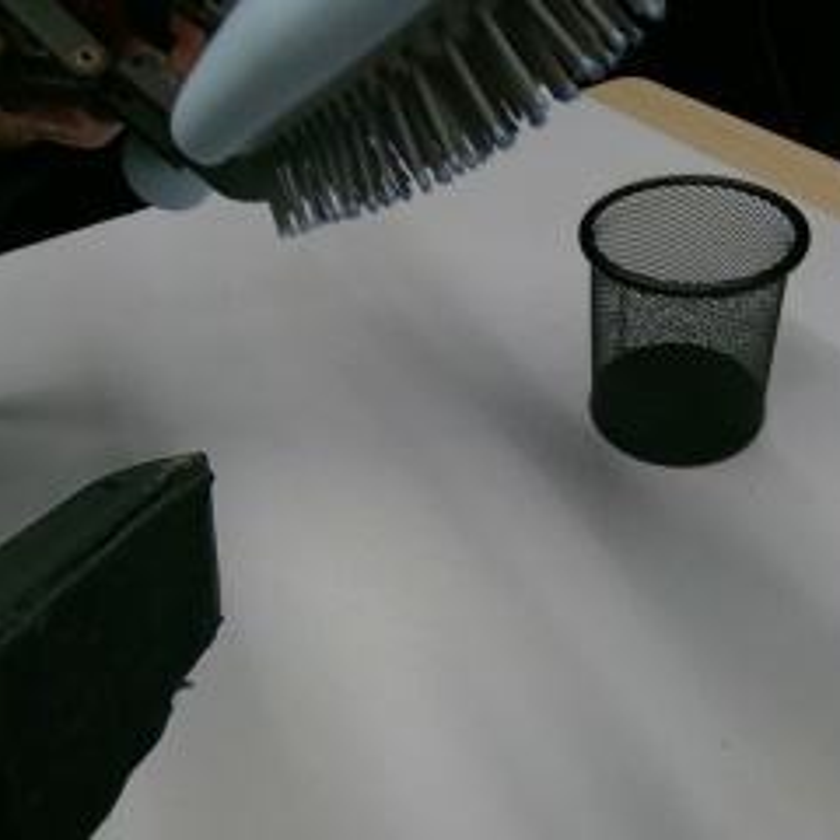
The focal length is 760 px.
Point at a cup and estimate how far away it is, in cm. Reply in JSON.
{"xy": [694, 239], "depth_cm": 35.3}
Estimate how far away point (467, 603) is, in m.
0.302
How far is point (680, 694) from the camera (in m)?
0.268
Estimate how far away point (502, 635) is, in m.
0.291
